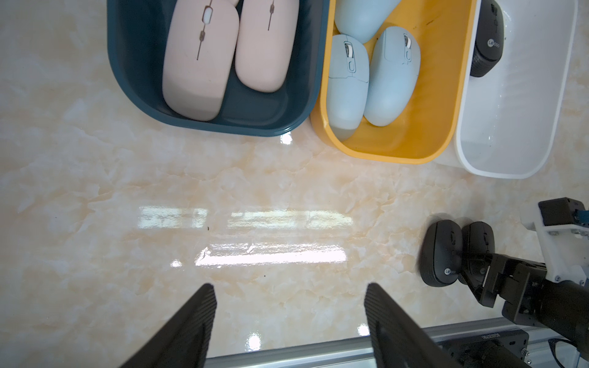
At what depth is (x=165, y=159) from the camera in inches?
8.81

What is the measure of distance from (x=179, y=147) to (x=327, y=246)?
216 millimetres

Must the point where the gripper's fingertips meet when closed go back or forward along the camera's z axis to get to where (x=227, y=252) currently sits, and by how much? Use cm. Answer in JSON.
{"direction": "forward", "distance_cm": 15.5}

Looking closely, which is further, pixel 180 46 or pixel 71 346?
pixel 71 346

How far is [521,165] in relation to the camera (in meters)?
0.280

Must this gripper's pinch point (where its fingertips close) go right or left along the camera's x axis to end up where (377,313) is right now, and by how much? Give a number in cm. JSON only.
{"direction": "right", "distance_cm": 3.5}

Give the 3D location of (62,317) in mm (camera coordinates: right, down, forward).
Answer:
(-242, 135, 216)

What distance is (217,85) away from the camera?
0.667 feet

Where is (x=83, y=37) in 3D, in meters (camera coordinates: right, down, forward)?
(-0.198, -0.127, 0.196)

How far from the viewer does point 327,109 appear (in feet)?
0.750

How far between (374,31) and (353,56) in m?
0.051

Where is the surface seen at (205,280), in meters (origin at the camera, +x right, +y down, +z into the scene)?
(-0.104, 0.113, 0.248)

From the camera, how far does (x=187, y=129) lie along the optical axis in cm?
22.6

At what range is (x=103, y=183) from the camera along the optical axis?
0.697 feet

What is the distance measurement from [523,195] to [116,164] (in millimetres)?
612

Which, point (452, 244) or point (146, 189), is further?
point (452, 244)

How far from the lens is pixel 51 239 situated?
0.207 metres

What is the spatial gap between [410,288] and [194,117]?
0.380 meters

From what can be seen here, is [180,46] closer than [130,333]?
Yes

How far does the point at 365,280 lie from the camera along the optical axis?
0.303 meters

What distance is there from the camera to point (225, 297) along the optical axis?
25.6cm

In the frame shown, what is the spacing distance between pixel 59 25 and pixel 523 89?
55.8 centimetres

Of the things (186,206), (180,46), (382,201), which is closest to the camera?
(180,46)

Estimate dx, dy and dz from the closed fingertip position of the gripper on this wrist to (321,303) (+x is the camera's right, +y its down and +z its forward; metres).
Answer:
(0.041, 0.112, 0.194)

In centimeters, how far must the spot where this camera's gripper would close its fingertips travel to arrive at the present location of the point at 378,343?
3.9

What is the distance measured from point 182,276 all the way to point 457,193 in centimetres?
40.9

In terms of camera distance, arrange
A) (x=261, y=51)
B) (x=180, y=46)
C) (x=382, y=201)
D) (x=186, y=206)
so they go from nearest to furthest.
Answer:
(x=180, y=46), (x=261, y=51), (x=186, y=206), (x=382, y=201)
